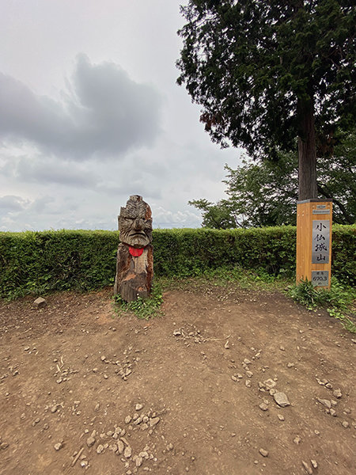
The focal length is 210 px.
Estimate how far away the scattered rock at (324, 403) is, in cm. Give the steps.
Opposite edges: (316, 397), (331, 408)
Physical span ≈ 16.6 cm
Apparent span = √((331 − 316)² + (408 − 397)²) = 19 px
Distance = focal length × physical span / apparent span = 210 × 16.6 / 19 = 183.5 cm
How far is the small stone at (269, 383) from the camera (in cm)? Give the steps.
Opposite edges: (265, 386), (276, 381)
Physical span ≈ 13.0 cm
Apparent span = √((276 − 265)² + (386 − 381)²) = 12 px
Distance = focal length × physical span / apparent span = 210 × 13.0 / 12 = 227.5 cm
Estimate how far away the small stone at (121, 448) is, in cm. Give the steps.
Opposite edges: (119, 440), (121, 454)
Physical span ≈ 11.4 cm
Apparent span = √((121 − 119)² + (454 − 440)²) = 14 px
Distance = focal length × physical span / apparent span = 210 × 11.4 / 14 = 171.0 cm
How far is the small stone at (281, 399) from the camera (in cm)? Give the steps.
Opposite edges: (277, 391), (285, 407)
Physical span ≈ 16.9 cm
Apparent span = √((285 − 277)² + (407 − 391)²) = 18 px
Distance = focal length × physical span / apparent span = 210 × 16.9 / 18 = 197.2 cm
